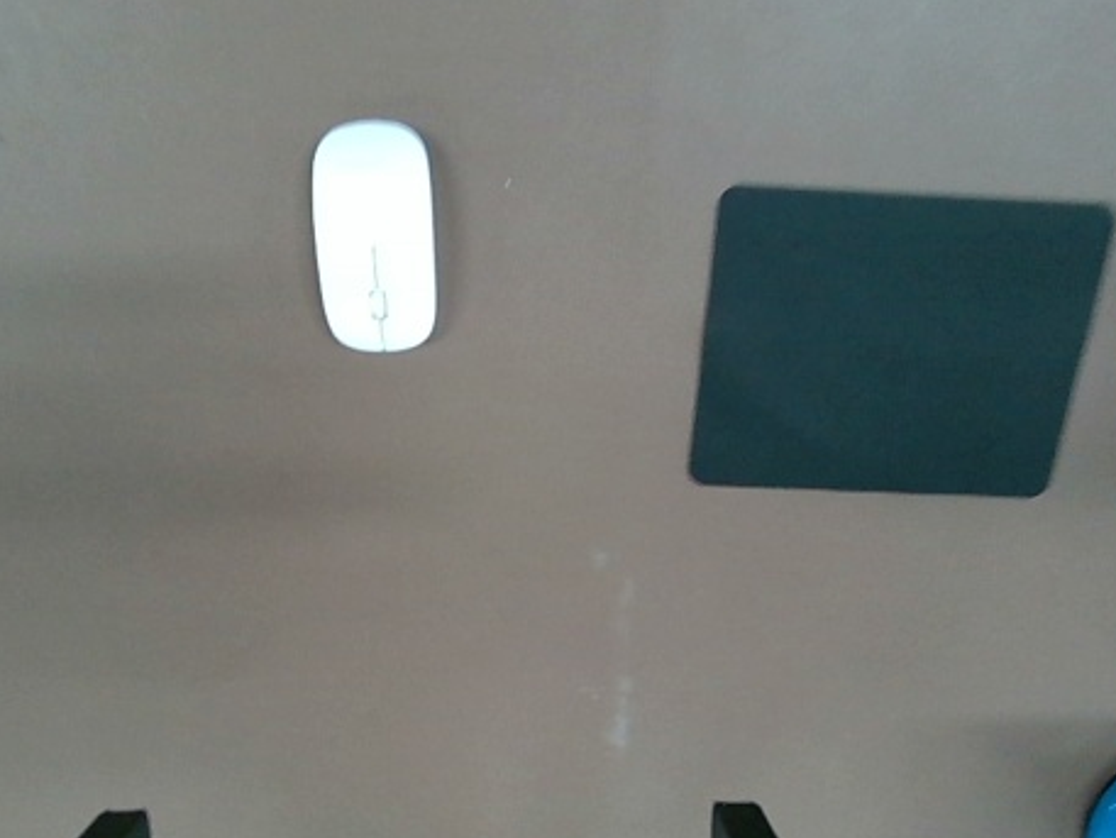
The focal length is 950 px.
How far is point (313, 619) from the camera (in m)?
0.557
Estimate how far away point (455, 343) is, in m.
0.501
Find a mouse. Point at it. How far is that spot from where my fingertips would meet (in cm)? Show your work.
Where the fingertips would meet: at (436, 823), depth ≈ 16.4 cm
Mouse: at (372, 186), depth ≈ 46.3 cm
Ahead = object depth - fingertip depth = 46.3 - 16.4 = 29.9 cm
Right of the fingertips ≈ -5.0 cm
Down from the fingertips ≈ -19.8 cm
Distance = √(ahead² + right² + down²) = √(29.9² + (-5.0)² + (-19.8)²) = 36.2 cm
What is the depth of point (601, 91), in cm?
45.9
